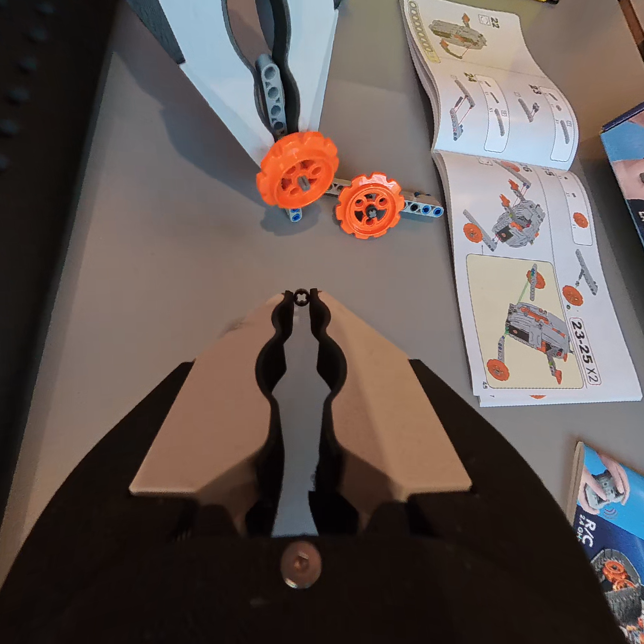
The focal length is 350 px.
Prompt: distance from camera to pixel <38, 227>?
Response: ~16.0cm

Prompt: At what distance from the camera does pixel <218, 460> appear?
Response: ~6.8cm

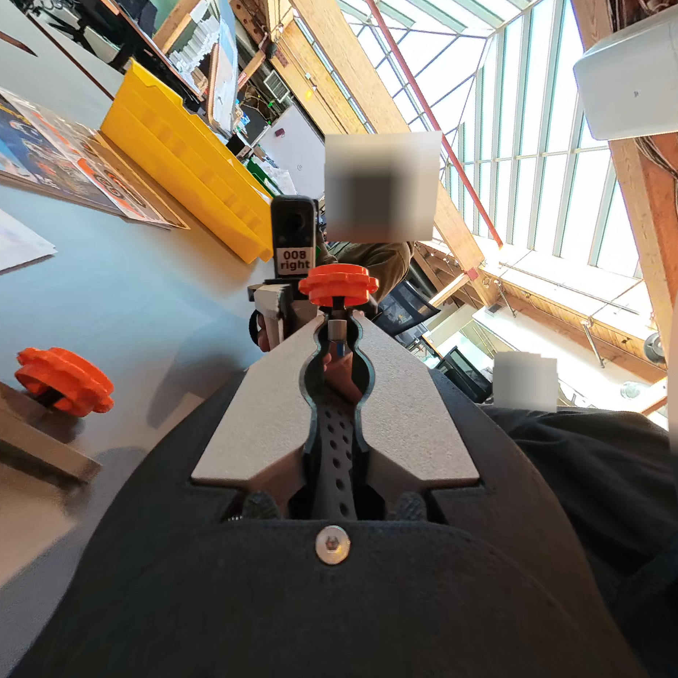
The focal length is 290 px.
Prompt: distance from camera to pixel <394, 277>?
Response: ~107.7cm

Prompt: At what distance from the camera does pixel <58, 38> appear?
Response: ~59.7cm

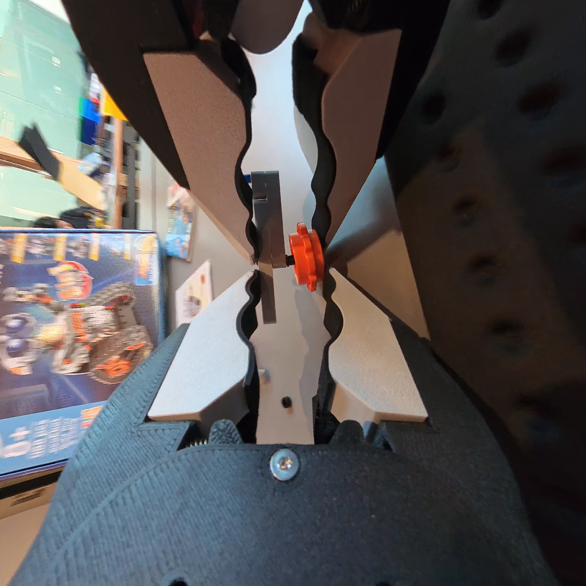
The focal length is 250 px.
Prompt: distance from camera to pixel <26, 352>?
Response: ~31.6cm

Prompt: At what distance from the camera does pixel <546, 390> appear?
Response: ~6.8cm

